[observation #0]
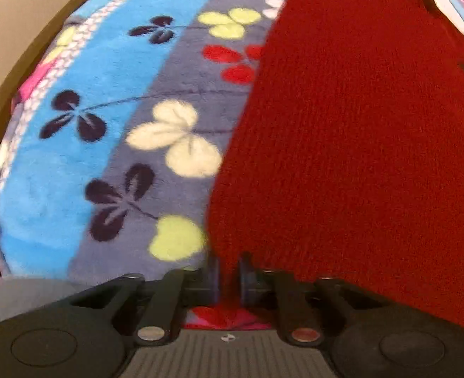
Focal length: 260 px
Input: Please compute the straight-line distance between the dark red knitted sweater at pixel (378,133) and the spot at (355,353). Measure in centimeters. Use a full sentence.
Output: In the real scene, the dark red knitted sweater at pixel (378,133) and the spot at (355,353) are separated by 18.1cm, point to point.
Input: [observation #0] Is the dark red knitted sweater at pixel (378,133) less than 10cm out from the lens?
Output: no
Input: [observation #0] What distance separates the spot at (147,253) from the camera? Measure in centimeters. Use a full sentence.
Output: The camera is separated from the spot at (147,253) by 16.6cm.
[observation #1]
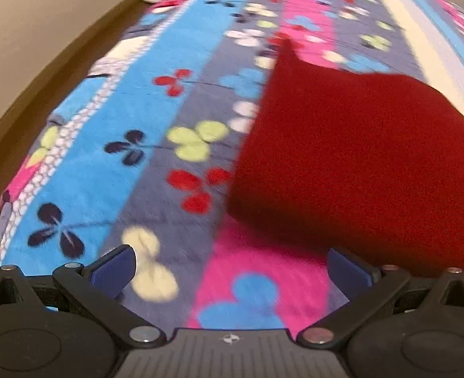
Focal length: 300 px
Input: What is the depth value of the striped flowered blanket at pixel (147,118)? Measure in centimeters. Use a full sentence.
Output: Judging by eye, the striped flowered blanket at pixel (147,118) is 35.0cm from the camera.
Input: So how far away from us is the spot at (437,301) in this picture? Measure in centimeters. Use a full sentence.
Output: The distance between the camera and the spot at (437,301) comes out to 6.7cm.
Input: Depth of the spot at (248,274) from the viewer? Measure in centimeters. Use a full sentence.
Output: The camera sees the spot at (248,274) at a depth of 25.4cm.
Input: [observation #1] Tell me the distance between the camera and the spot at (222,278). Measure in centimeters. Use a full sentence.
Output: Seen from the camera, the spot at (222,278) lies at a depth of 25.1cm.
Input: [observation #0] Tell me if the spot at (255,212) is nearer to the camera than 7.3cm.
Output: no
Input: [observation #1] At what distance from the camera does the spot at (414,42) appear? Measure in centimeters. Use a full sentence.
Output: From where the picture was taken, the spot at (414,42) is about 57.4cm away.
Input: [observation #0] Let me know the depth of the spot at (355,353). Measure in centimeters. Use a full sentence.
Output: Judging by eye, the spot at (355,353) is 4.9cm from the camera.
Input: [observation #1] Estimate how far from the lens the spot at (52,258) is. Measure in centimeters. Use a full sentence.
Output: The camera sees the spot at (52,258) at a depth of 24.3cm.
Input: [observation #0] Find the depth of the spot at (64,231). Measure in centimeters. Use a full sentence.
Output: Looking through the camera, the spot at (64,231) is about 16.5cm away.
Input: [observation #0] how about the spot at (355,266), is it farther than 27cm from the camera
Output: no
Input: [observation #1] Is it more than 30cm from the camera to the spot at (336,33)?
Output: yes
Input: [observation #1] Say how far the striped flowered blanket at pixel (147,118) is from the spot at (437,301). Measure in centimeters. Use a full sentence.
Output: Going straight from the striped flowered blanket at pixel (147,118) to the spot at (437,301) covers 35.1cm.
